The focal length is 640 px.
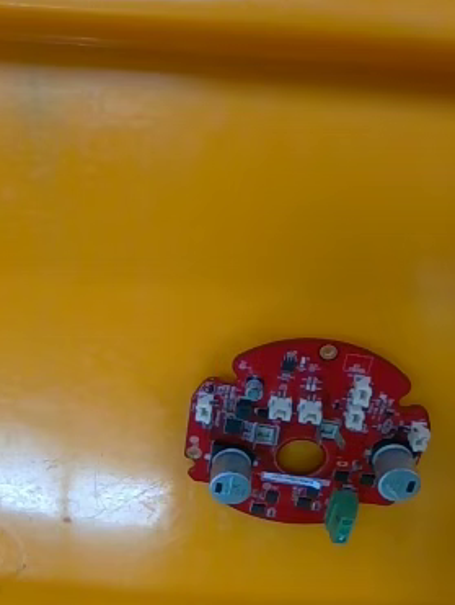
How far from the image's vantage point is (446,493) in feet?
0.864

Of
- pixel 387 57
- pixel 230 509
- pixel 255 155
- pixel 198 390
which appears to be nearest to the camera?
pixel 387 57

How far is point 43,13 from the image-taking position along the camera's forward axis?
15.3cm

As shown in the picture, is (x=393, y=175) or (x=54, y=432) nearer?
(x=393, y=175)

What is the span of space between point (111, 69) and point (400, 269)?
12.1cm

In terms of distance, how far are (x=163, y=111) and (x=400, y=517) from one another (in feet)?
0.618

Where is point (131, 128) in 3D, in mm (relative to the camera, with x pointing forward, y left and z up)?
(217, 32, 58)

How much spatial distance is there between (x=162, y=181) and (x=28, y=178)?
0.046 m

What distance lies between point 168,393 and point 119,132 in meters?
0.099

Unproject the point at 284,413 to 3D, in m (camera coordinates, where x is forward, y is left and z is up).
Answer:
(0.236, -0.021, -0.041)

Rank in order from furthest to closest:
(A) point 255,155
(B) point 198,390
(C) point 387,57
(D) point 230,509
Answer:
(D) point 230,509
(B) point 198,390
(A) point 255,155
(C) point 387,57

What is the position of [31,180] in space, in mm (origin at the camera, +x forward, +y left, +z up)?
(223, 68, 42)

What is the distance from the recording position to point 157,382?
0.248 metres

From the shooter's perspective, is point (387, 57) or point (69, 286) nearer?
point (387, 57)

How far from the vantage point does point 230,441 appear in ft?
0.812

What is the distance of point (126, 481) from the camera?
0.263 metres

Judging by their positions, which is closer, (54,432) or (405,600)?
(54,432)

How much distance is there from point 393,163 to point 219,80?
0.065m

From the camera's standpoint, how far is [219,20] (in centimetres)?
15.0

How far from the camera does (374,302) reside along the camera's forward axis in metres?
0.236

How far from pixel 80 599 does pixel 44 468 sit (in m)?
0.070

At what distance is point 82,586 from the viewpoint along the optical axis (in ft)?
0.922

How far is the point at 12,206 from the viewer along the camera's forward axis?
22.6 cm
